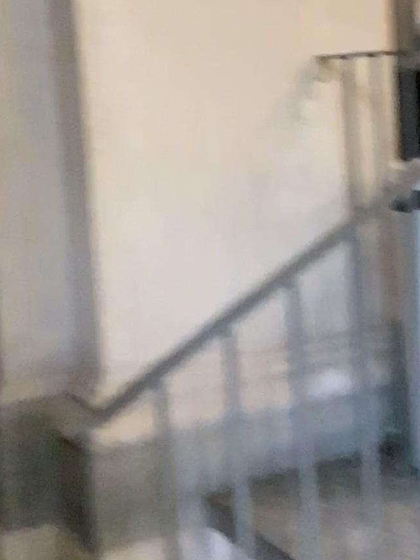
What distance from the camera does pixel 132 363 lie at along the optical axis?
245cm

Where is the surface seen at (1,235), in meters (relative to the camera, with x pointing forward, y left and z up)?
(2.49, 0.50, 0.10)

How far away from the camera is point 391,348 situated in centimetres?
266

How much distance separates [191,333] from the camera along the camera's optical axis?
2.53 meters

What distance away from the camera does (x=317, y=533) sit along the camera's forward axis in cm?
223

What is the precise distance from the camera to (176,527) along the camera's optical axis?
242cm

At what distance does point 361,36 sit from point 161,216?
76 cm

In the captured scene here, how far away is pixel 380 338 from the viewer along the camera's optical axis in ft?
8.73

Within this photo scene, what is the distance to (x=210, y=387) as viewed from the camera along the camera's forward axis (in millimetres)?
2544

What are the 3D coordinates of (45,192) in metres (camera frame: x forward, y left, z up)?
(2.44, 0.39, 0.21)

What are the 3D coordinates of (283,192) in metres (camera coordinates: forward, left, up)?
(2.61, -0.18, 0.22)

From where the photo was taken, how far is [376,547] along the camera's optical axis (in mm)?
2161

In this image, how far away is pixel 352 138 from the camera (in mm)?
2742
